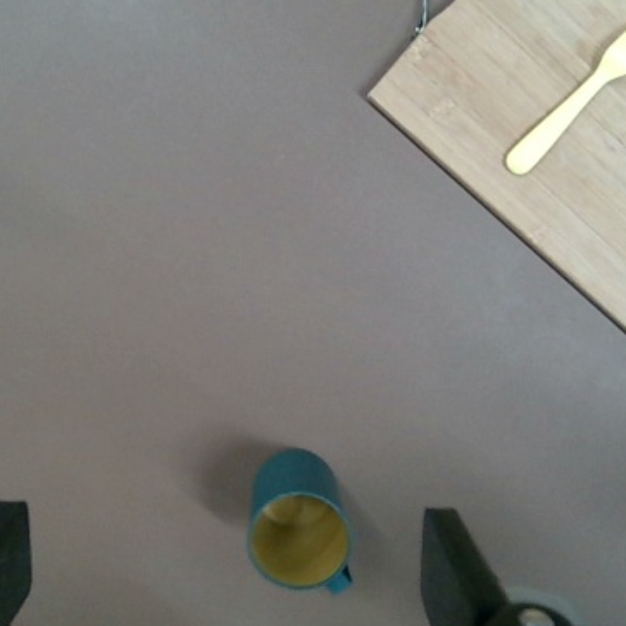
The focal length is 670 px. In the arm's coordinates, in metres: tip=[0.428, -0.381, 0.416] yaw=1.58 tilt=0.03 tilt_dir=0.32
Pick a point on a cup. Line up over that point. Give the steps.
Cup: pixel (300, 532)
Going straight down, the gripper lands at: (253, 305)
Gap right in the picture ≈ 0.036 m
Gap up in the picture ≈ -0.193 m
Picture right, in the arm's axes = (cos(yaw), sin(yaw)) = (cos(1.58), sin(1.58)) = (-0.009, 1.000)
Picture up, in the arm's axes = (-sin(yaw), cos(yaw)) = (-1.000, -0.009)
Move = gap right · picture right + gap up · picture up = 0.036 · (-0.009, 1.000) + (-0.193) · (-1.000, -0.009) = (0.193, 0.038) m
Target = tip + move = (0.428, -0.381) + (0.193, 0.038) = (0.621, -0.343) m
Length of the move = √(0.193² + 0.038²) = 0.197 m
Lined up before moving (within 0.02 m)? 0.197 ≥ 0.02, so no
